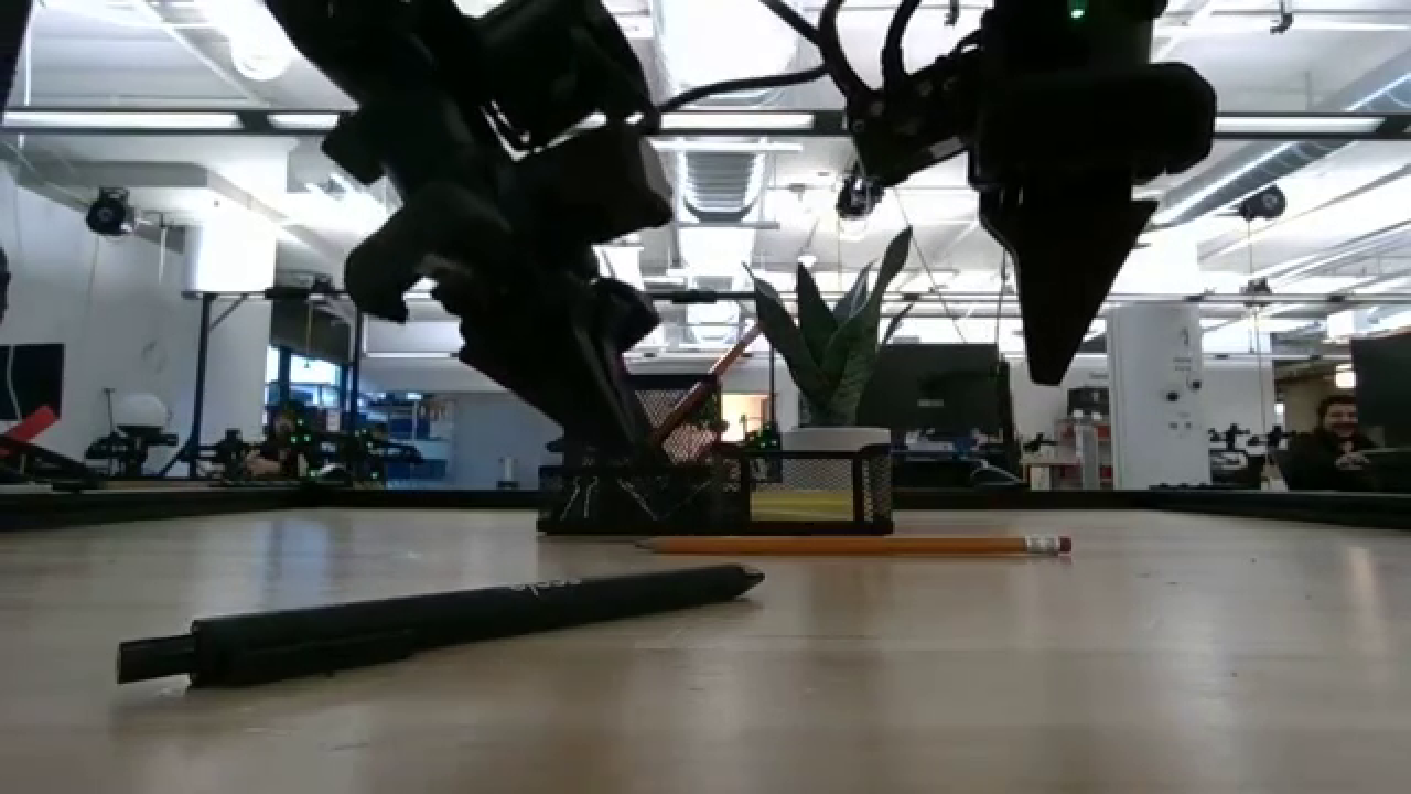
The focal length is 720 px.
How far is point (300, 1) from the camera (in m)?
0.327
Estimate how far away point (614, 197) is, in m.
0.314
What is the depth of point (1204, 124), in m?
0.193
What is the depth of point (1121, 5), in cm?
25.1
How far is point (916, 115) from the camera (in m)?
0.264
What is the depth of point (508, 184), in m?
0.308
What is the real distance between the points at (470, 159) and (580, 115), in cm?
6.6
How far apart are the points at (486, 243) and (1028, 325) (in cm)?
22.7
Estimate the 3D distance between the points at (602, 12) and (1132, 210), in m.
0.239
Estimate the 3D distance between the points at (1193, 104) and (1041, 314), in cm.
10.3
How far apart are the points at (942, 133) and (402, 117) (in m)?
0.237
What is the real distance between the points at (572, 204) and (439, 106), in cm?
8.5
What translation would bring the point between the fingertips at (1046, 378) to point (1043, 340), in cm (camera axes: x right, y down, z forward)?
-0.6, -1.5, -1.1
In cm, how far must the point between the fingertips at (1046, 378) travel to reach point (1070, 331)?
2.4
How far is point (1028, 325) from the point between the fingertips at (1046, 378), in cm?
2.7
